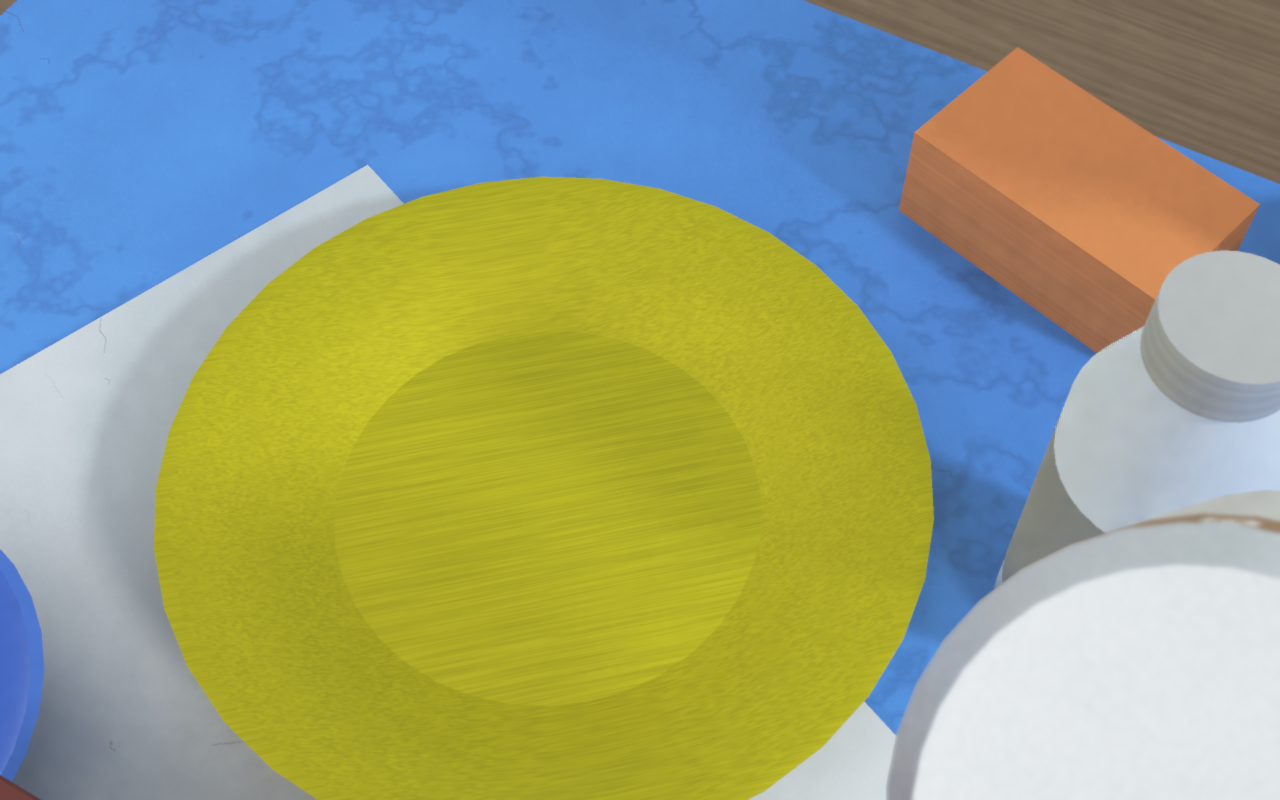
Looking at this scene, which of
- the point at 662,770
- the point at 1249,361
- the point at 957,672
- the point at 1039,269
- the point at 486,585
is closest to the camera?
the point at 957,672

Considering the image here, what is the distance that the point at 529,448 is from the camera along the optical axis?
0.433m

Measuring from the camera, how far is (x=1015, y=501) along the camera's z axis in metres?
0.430

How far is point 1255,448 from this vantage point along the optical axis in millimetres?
316

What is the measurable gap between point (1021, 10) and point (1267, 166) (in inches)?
9.90

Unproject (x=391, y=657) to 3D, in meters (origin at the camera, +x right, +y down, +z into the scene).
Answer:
(-0.060, 0.062, 0.401)

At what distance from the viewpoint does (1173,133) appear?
1.379 metres

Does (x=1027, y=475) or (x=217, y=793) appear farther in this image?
(x=1027, y=475)

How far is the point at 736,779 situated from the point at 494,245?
0.165m

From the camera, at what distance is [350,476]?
429mm

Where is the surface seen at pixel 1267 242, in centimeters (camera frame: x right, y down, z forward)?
(17.8, -4.5, 47.5)

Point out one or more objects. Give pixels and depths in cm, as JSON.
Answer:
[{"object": "block", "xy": [1065, 199], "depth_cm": 44.1}]

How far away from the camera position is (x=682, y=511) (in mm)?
423

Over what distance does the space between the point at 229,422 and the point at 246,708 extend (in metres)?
0.080

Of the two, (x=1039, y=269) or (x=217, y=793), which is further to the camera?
(x=1039, y=269)

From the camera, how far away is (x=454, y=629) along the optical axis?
0.405 meters

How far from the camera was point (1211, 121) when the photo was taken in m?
1.386

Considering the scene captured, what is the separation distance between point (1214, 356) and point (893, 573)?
11.7cm
